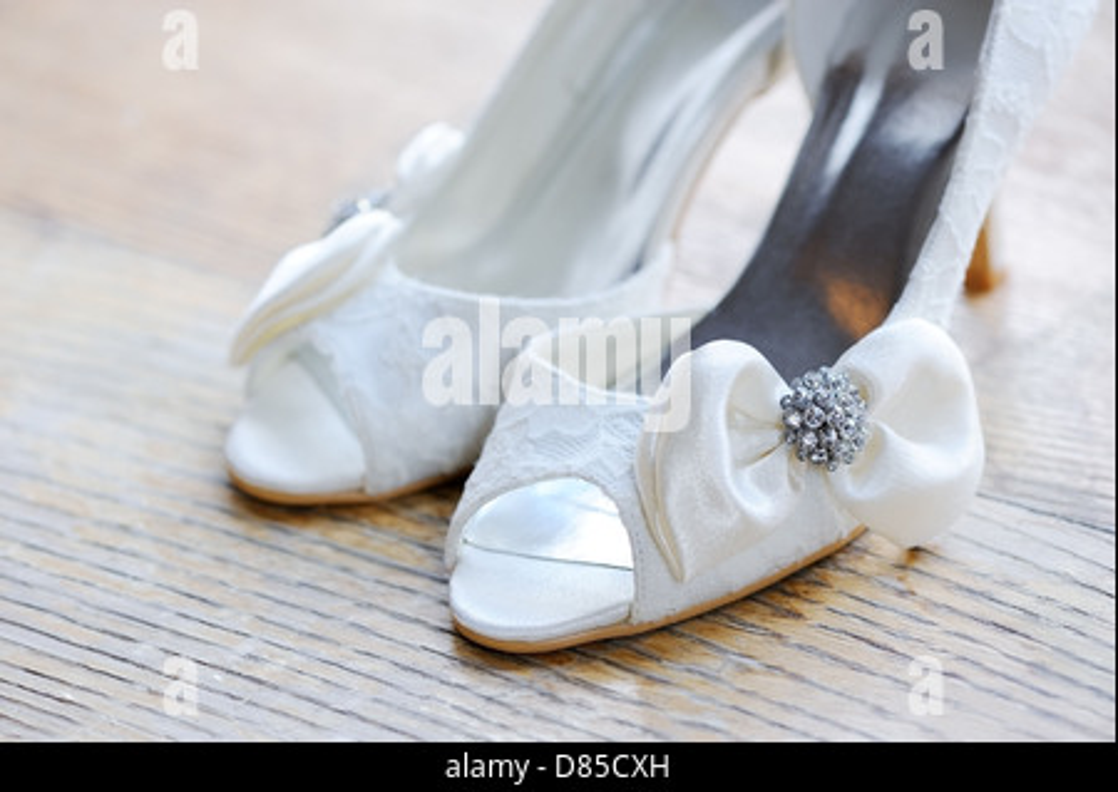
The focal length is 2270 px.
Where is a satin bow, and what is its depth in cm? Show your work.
Pixel: (768, 475)
Edge pixels: (639, 482), (977, 418)
Size in pixels = √((977 - 639)² + (482 - 418)²) = 344 px
Actual size ≈ 7.3 cm
Distance = focal length · actual size / size in pixels = 2270 · 7.3 / 344 = 48.2 cm
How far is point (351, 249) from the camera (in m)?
0.55
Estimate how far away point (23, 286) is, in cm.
65.2
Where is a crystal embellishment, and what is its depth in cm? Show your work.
Pixel: (826, 418)
Edge pixels: (813, 371), (836, 470)
Size in pixels = √((836 - 813)² + (470 - 371)²) = 102 px
Actual size ≈ 2.2 cm
Distance = focal length · actual size / size in pixels = 2270 · 2.2 / 102 = 49.0 cm
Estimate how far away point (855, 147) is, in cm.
56.4
